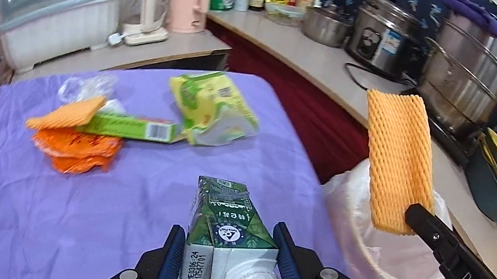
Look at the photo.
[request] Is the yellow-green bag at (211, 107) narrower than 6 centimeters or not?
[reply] Nope.
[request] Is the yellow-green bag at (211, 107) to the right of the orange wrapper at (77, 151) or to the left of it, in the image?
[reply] Right.
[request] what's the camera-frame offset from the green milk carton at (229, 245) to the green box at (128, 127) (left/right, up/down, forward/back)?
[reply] Left by 13.9 centimeters, up by 8.8 centimeters, forward by 21.8 centimeters.
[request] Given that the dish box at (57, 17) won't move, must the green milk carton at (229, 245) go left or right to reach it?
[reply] Left.
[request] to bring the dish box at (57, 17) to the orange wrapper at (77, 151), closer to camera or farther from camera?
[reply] Closer.
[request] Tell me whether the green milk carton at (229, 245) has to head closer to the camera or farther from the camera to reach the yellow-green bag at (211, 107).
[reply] Farther.
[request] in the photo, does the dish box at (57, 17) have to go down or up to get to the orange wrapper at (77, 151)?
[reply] Down.
